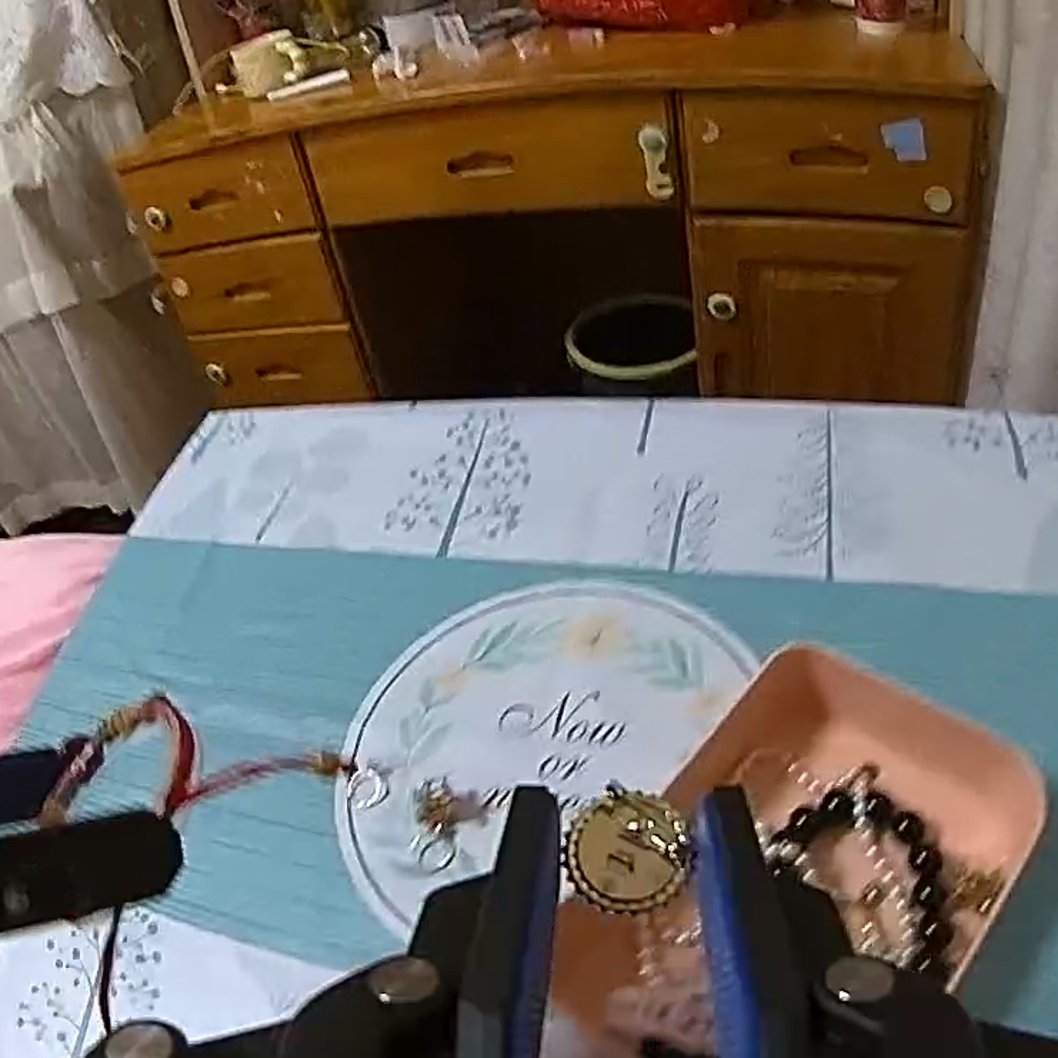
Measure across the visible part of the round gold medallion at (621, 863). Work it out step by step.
Actual size ≈ 1.7 cm
Endpoints: (599, 908), (655, 797)
Size in pixels = √((655 - 599)² + (908 - 797)²) = 124 px
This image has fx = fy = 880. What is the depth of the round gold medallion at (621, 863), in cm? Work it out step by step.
Distance = focal length × actual size / size in pixels = 880 × 1.7 / 124 = 12.1 cm
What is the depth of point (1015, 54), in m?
0.670
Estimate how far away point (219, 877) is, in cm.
35.6
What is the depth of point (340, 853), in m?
0.360
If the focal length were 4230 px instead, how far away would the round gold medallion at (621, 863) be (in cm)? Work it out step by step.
Distance = focal length × actual size / size in pixels = 4230 × 1.7 / 124 = 58.0 cm
